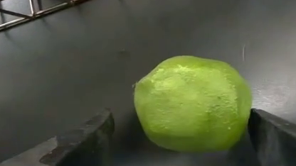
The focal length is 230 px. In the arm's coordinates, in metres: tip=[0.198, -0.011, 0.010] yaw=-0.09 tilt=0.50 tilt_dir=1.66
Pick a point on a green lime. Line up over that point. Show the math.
Green lime: pixel (191, 102)
Spot straight below the gripper: (182, 118)
Offset right in the picture ≈ 0.004 m
Offset up in the picture ≈ 0.006 m
Picture right, in the arm's axes = (cos(yaw), sin(yaw)) = (cos(-0.09), sin(-0.09)) = (0.996, -0.090)
Picture up, in the arm's axes = (-sin(yaw), cos(yaw)) = (0.090, 0.996)
Move = offset right × picture right + offset up × picture up = 0.004 × (0.996, -0.090) + 0.006 × (0.090, 0.996) = (0.005, 0.006) m
Target = tip + move = (0.198, -0.011) + (0.005, 0.006) = (0.203, -0.005) m
Distance to move = √(0.005² + 0.006²) = 0.008 m
Lined up before the move (within 0.02 m)? 0.008 < 0.02, so yes
